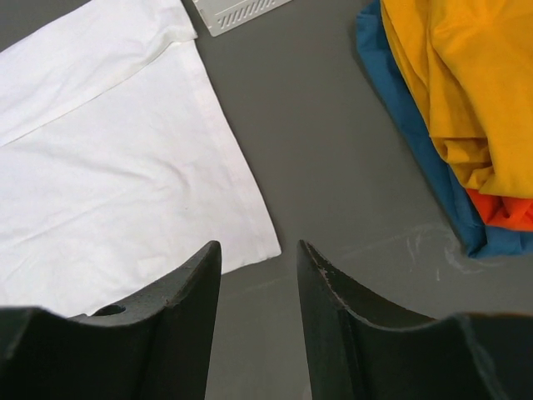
finger-to-white perforated rack near <222, 16> gap: 10.7 in
jaw tips to the white cloth near <125, 170> forward along the gripper's pointing direction: 6.5 in
the white cloth near <125, 170> side relative to gripper (left/right): left
